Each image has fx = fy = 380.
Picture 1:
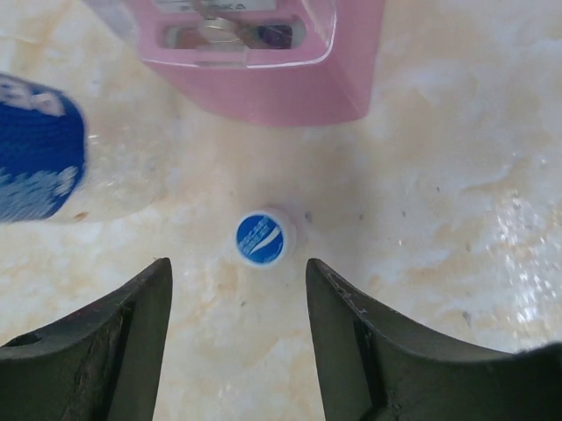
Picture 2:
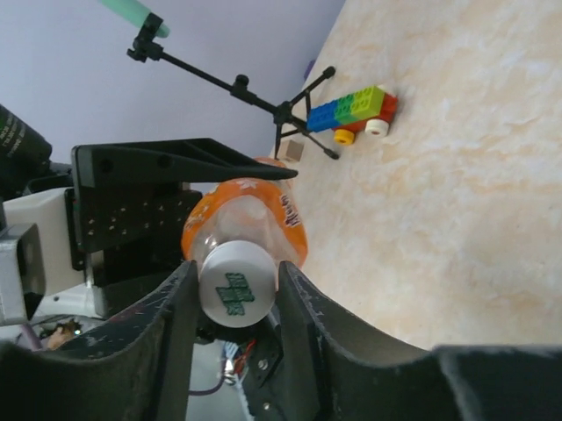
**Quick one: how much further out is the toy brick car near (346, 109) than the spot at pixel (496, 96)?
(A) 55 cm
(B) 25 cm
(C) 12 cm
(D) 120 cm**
(C) 12 cm

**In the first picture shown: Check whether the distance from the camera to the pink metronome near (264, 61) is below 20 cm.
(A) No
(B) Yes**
(B) Yes

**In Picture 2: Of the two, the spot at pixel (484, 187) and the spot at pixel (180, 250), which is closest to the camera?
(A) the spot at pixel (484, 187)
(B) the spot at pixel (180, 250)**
(B) the spot at pixel (180, 250)

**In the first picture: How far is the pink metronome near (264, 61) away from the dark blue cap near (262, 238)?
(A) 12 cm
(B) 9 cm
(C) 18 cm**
(B) 9 cm

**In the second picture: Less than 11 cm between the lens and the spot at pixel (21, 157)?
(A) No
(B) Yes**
(A) No

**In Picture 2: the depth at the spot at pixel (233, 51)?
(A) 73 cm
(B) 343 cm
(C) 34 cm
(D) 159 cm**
(A) 73 cm

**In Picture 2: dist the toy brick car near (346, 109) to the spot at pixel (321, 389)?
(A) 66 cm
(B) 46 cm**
(B) 46 cm

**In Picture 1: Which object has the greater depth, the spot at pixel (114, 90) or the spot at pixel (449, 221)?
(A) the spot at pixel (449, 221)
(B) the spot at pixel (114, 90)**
(B) the spot at pixel (114, 90)

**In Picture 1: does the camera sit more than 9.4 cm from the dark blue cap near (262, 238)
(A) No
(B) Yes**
(B) Yes

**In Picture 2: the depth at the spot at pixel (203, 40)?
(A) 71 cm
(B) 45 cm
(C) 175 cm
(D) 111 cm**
(A) 71 cm

